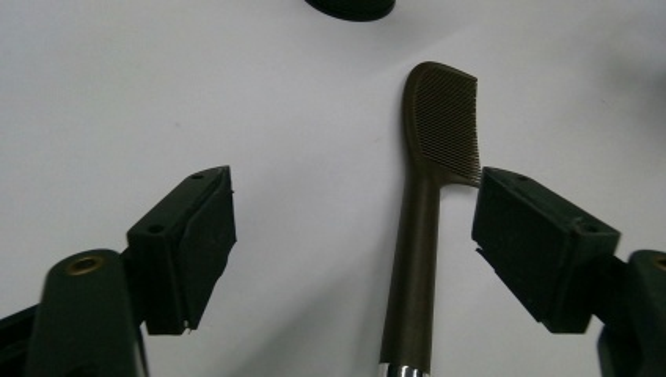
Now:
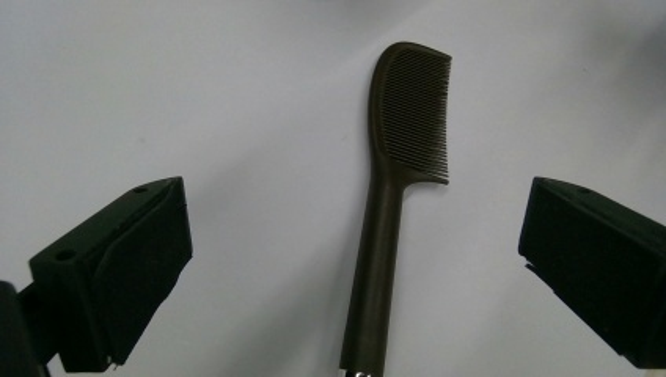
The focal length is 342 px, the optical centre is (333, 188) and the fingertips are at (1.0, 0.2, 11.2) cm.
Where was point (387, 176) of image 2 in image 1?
[424, 173]
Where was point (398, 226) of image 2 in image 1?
[437, 221]
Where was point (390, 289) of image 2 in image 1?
[433, 281]
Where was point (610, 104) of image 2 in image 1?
[631, 131]
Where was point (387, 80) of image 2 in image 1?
[418, 92]
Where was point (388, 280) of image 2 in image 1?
[431, 271]
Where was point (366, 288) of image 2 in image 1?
[409, 276]
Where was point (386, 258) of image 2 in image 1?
[428, 249]
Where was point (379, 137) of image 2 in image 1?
[414, 139]
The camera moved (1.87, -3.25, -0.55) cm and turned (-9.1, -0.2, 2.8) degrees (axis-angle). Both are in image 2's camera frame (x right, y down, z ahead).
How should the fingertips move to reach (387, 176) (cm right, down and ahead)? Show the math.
In image 1: (424, 173)
Lens distortion: small
With the camera's turn undone = (424, 173) rotated by (9.1, 0.2, -2.8) degrees = (425, 113)
Parallax in y = 113 - 176 = -63 px
Pixels from centre = 113 - 188 = -75 px
Depth = (focal length · move down - pixels from centre · move ahead) / parallax = (342 · (-3.25) - (-75) · (-0.55)) / (-63) = (-1111.5 - 41.25) / (-63) = -1152.75 / (-63) = 18.3 cm
Right of the camera = (x - centre x) · depth / focal length = (387 - 333) · 18.3 / 342 = 2.9 cm
Down from the camera = (y - centre y) · depth / focal length = (176 - 188) · 18.3 / 342 = -0.6 cm
From the fingertips = (right, down, depth) - fingertips = (2.9, -0.6, 18.3) - (1.0, 0.2, 11.2) = (1.9, -0.8, 7.1) cm
Between the fingers? no
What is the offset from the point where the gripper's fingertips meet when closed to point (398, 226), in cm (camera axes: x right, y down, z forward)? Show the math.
In image 1: (437, 221)
Lens distortion: small
With the camera's turn undone = (437, 221) rotated by (9.1, 0.2, -2.8) degrees = (438, 161)
Parallax in y = 161 - 226 = -65 px
Pixels from centre = 161 - 188 = -27 px
Depth = (focal length · move down - pixels from centre · move ahead) / parallax = (342 · (-3.25) - (-27) · (-0.55)) / (-65) = (-1111.5 - 14.85) / (-65) = -1126.35 / (-65) = 17.3 cm
Right of the camera = (x - centre x) · depth / focal length = (398 - 333) · 17.3 / 342 = 3.3 cm
Down from the camera = (y - centre y) · depth / focal length = (226 - 188) · 17.3 / 342 = 1.9 cm
From the fingertips = (right, down, depth) - fingertips = (3.3, 1.9, 17.3) - (1.0, 0.2, 11.2) = (2.3, 1.7, 6.1) cm
Between the fingers? no
